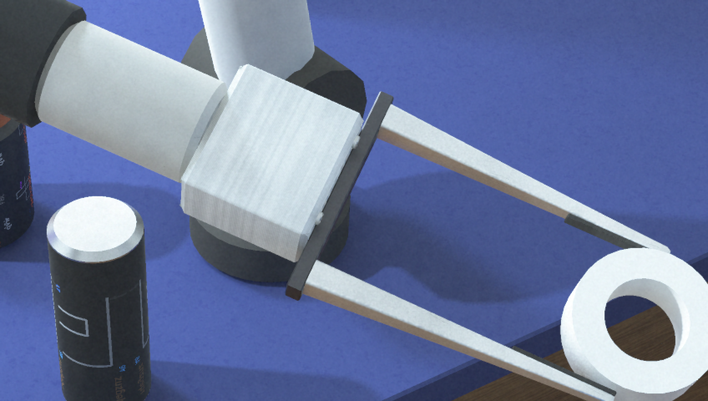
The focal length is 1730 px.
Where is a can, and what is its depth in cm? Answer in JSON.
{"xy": [100, 300], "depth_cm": 95.2}
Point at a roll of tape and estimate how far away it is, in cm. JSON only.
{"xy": [656, 286], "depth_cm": 64.4}
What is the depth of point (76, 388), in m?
1.005
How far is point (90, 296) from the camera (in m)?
0.950
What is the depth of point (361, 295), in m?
0.629
